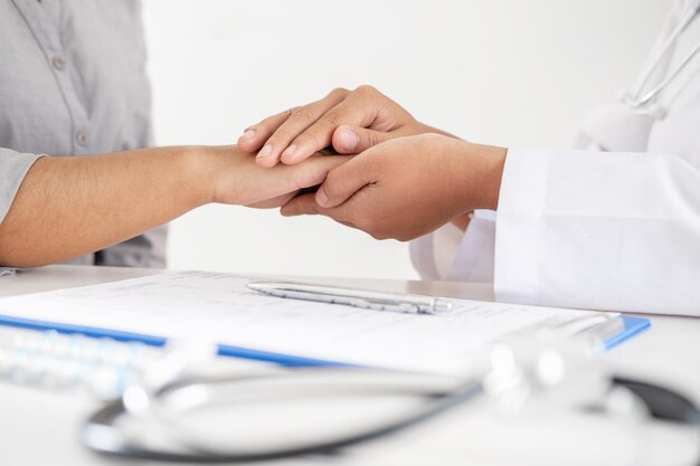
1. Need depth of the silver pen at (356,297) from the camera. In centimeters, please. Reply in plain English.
Around 77.0 centimeters.
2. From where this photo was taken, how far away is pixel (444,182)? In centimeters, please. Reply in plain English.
92.1 centimeters, roughly.
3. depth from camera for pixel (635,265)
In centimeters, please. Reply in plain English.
Close to 83.5 centimeters.
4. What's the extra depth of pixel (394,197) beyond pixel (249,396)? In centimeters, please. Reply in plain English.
Depth difference is 35.2 centimeters.
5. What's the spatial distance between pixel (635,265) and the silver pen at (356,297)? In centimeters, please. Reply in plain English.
Roughly 21.1 centimeters in a straight line.
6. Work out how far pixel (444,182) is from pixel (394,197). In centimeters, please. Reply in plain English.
About 5.1 centimeters, straight-line.
